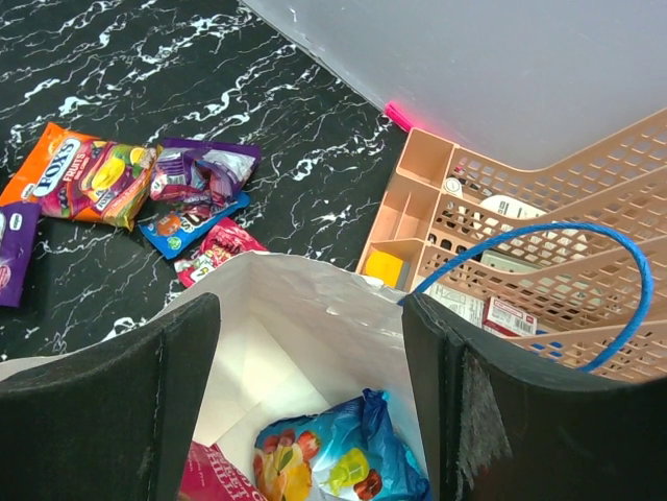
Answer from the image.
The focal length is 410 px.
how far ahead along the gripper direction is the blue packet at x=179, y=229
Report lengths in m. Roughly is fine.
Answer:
around 0.27 m
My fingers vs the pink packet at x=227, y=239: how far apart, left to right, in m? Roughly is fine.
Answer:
0.12 m to the left
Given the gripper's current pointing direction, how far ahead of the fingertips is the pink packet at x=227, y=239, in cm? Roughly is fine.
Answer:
around 27 cm
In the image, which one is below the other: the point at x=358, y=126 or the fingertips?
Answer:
the fingertips
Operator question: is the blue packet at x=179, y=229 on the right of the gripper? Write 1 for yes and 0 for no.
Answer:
0
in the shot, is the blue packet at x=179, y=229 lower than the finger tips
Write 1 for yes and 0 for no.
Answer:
0
